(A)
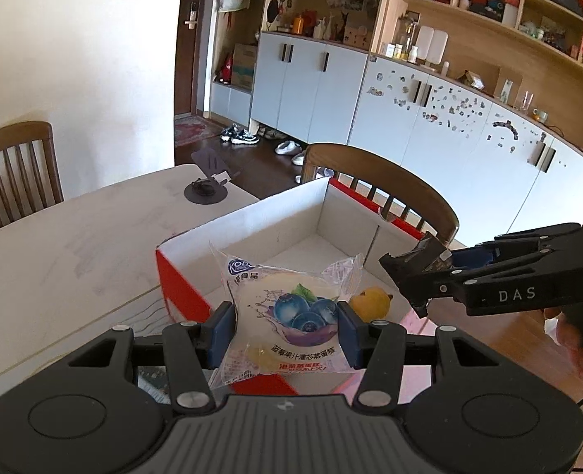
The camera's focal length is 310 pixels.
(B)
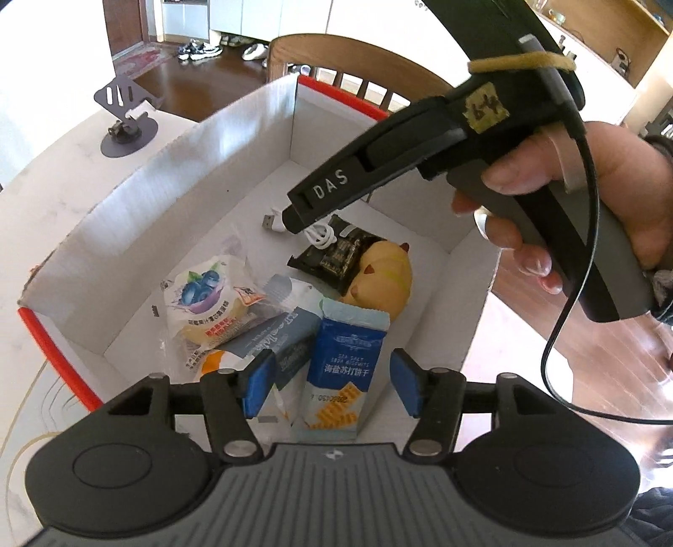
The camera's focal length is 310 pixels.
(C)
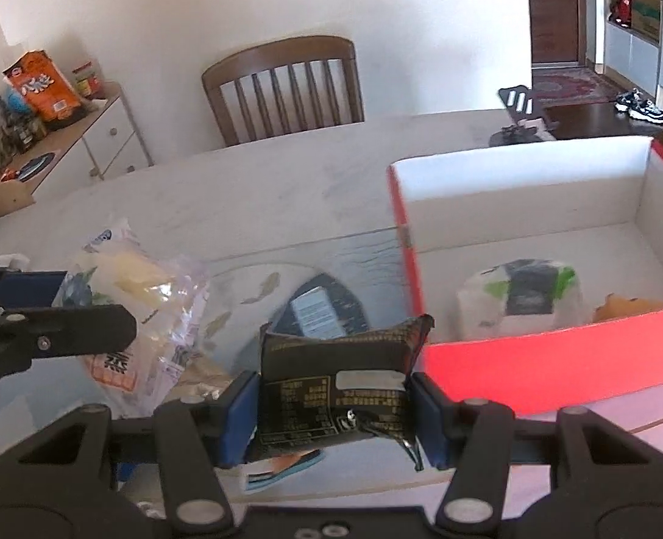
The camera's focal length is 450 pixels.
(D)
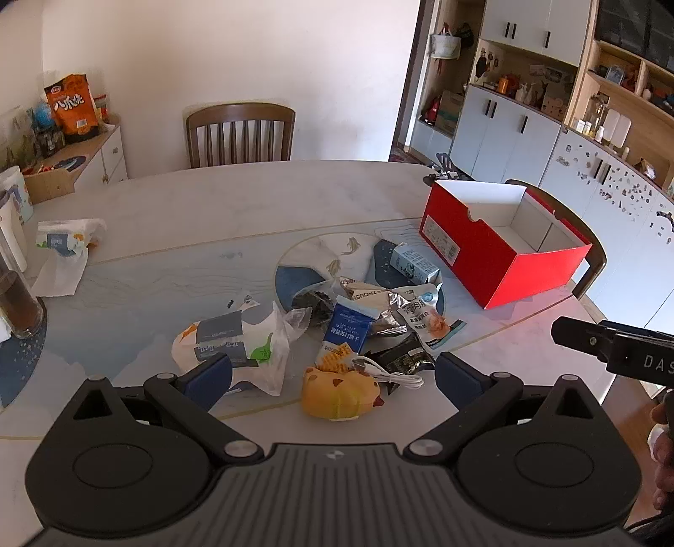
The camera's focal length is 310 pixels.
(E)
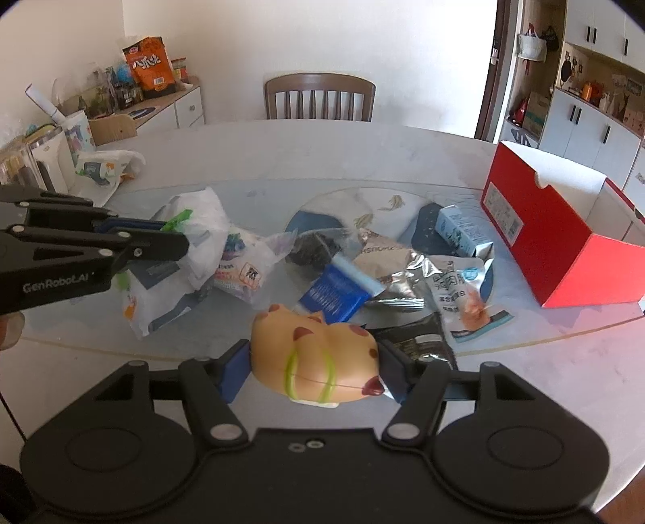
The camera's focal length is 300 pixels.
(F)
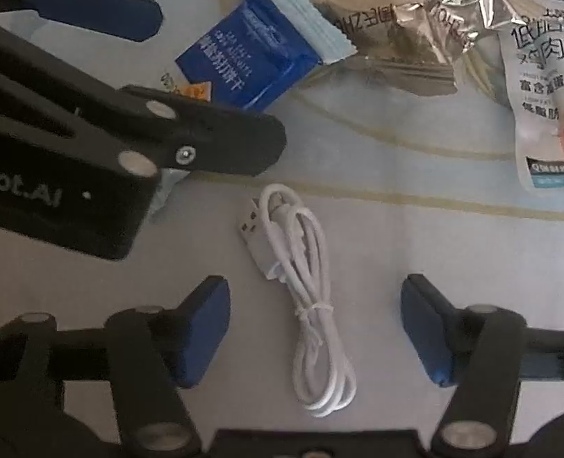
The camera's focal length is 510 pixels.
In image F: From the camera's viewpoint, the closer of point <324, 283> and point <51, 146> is point <51, 146>.
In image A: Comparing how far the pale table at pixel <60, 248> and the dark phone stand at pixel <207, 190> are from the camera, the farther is the dark phone stand.
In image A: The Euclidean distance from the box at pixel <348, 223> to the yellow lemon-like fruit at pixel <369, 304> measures 5.9 in.
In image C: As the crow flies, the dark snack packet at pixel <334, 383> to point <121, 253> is 4.5 in.
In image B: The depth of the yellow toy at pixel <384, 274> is 8.8 in.
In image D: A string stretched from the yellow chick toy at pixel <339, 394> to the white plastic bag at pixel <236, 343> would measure 3.9 in.
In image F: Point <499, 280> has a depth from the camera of 6.6 in.
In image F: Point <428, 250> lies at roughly 6.8 in from the camera.
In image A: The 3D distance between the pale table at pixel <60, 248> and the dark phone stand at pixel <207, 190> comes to 11.1 in.
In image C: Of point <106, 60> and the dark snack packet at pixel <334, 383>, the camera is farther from point <106, 60>.
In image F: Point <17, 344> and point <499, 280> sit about 5.8 in from each other.
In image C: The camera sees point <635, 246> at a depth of 15.6 in.
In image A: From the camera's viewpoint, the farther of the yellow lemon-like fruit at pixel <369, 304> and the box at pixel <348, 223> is the box.
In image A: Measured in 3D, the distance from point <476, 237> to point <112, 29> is 82.8 in.
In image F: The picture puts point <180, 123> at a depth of 4.3 in.
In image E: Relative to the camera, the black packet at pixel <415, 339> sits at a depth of 7.7 in.
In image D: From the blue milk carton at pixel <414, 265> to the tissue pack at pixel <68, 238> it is 20.0 in.
